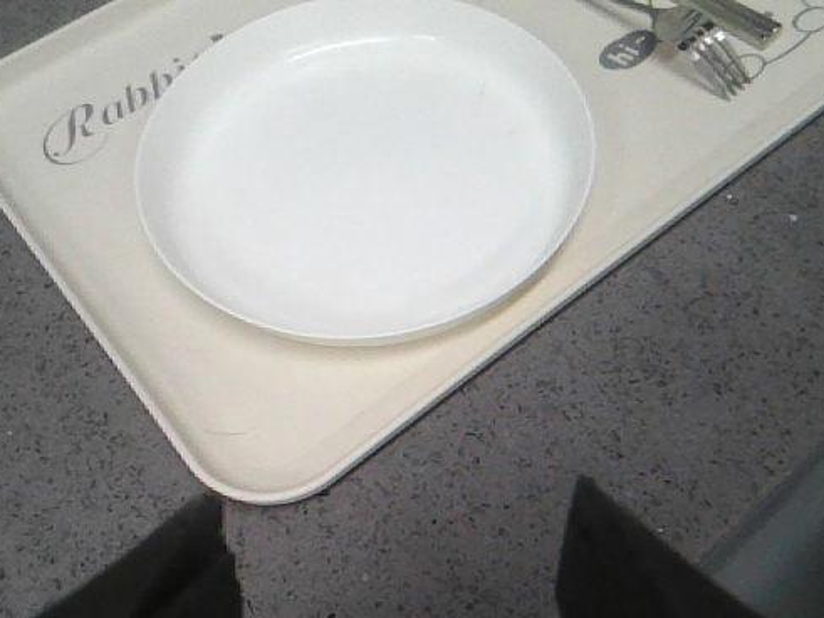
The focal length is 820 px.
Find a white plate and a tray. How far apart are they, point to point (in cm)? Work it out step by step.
White plate: pixel (361, 168), depth ≈ 34.7 cm
Tray: pixel (267, 415), depth ≈ 29.4 cm
Difference in the image plane ≈ 10.5 cm
Depth difference = 34.7 − 29.4 = 5.3 cm
Distance = √(difference in the image plane² + depth difference²) = √(10.5² + 5.3²) = 11.8 cm
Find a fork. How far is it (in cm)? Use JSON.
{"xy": [682, 26], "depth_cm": 37.6}
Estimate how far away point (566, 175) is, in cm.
32.8
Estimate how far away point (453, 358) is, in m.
0.30
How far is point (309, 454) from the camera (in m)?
0.29
